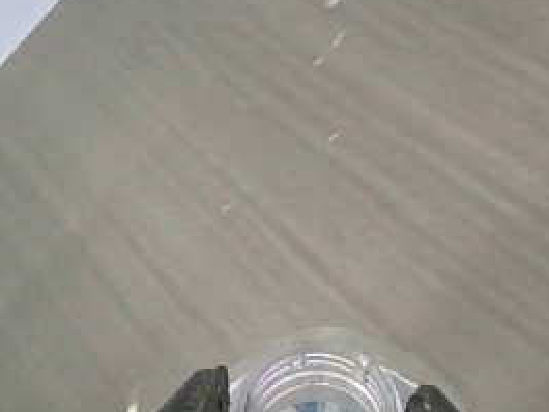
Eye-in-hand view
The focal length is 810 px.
Seen from the camera, pixel [237, 189] lies at a depth of 47.2 cm.
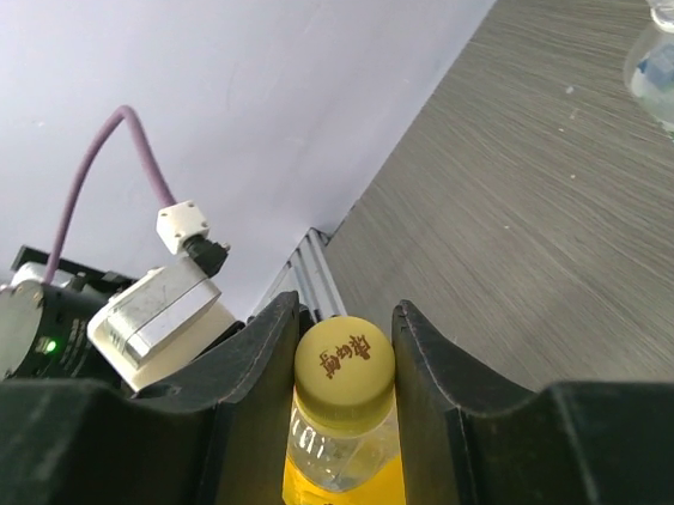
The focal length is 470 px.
Seen from the camera, pixel [4, 121] lies at a depth of 59.7 cm.
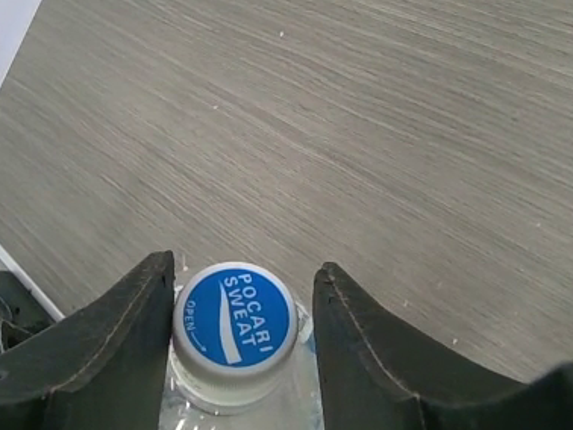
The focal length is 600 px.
Seen from the camera, pixel [261, 50] lies at a depth of 43.0 cm.
